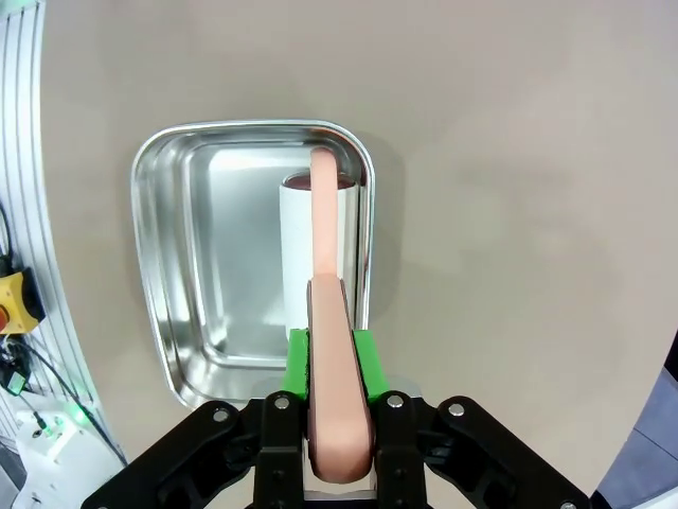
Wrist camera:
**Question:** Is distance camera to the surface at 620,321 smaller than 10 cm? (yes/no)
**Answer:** No.

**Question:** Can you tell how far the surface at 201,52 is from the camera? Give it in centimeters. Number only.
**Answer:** 20.9

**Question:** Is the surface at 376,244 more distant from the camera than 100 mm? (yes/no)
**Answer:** Yes.

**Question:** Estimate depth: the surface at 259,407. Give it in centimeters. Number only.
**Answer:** 10.9

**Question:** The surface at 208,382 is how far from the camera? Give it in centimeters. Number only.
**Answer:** 25.4

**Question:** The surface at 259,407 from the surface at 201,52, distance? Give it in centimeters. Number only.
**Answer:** 21.3

